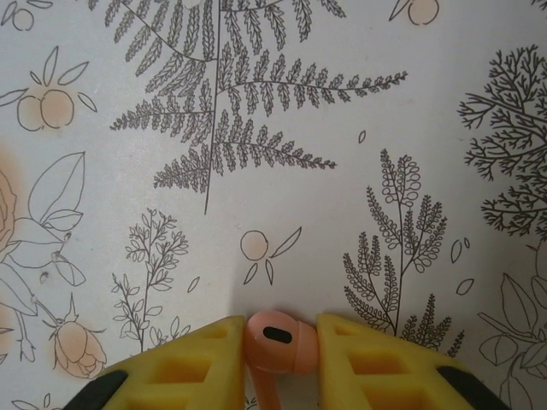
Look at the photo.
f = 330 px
Query: Please report the distance between the lens and pixel (402,225). No need to be exact.
Result: About 0.09 m.
Query: Depth of pixel (85,373) from the viewer? No need to be exact.
Result: About 0.10 m.
Query: Is pixel (438,321) less than 0.06 m away from where the picture was taken?
Result: No.
Query: Any idea how far pixel (214,116) is from pixel (438,321)? No need to be exact.
Result: About 0.08 m.
Query: Depth of pixel (183,332) from the viewer? No need to be exact.
Result: About 0.10 m.
Query: Depth estimate for pixel (56,170), please. No need to be exact.
Result: About 0.09 m.
